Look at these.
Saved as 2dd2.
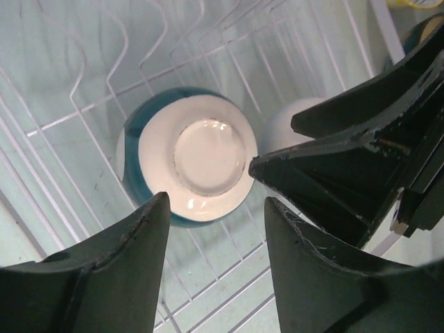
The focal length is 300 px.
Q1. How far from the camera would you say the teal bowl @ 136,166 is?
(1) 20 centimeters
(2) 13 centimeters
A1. 1

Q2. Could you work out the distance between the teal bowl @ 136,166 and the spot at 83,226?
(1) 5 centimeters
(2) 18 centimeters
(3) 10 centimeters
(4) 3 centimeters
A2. 3

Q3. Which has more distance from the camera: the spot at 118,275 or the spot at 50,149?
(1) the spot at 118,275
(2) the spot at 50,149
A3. 2

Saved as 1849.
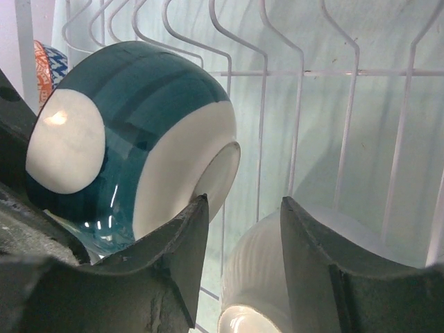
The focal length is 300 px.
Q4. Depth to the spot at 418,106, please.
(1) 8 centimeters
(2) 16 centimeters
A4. 2

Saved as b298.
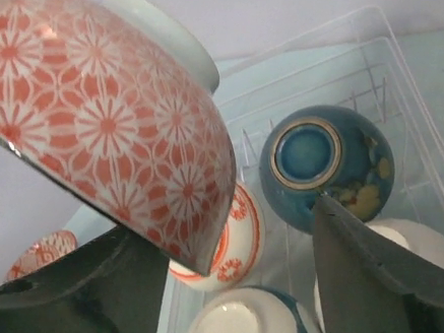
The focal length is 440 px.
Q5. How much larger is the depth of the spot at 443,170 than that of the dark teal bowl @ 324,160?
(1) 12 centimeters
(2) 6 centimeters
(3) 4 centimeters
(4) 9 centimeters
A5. 2

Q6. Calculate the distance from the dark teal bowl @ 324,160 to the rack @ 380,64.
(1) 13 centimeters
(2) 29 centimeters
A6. 2

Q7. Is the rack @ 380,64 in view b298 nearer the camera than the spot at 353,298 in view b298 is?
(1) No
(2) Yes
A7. 1

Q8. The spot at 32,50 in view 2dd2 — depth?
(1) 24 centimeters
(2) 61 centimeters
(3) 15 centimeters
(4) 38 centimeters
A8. 1

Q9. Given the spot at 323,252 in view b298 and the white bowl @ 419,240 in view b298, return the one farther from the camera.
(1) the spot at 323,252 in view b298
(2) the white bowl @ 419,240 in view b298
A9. 2

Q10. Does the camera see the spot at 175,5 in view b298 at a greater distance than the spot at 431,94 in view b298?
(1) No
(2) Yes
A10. 2

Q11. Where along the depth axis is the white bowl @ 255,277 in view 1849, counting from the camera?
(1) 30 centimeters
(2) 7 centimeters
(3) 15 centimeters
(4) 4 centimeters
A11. 3

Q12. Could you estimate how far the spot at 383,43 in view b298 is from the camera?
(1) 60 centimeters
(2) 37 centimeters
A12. 1

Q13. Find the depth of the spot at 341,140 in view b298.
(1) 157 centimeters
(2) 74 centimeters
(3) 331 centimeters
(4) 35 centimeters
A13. 4

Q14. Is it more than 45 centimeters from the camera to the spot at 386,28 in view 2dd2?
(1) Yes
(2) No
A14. 2

